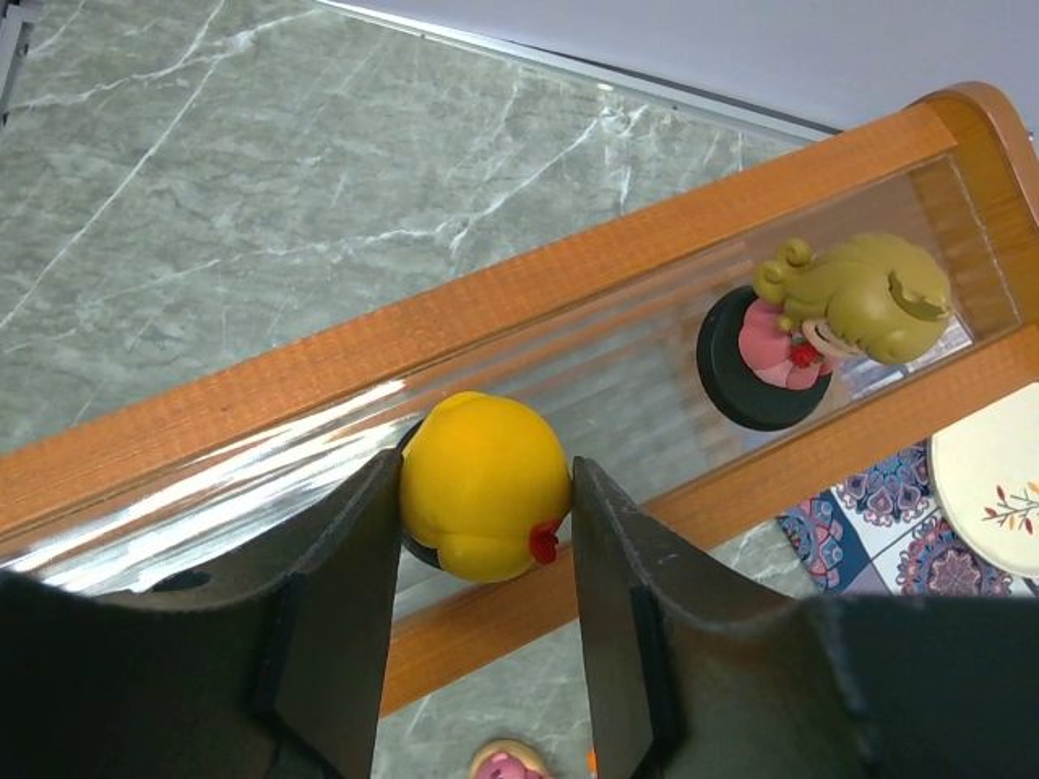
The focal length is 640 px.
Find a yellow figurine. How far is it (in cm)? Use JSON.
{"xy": [484, 474], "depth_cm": 13.2}
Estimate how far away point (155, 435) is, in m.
0.167
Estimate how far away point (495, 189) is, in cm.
49.5
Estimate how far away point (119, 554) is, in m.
0.169
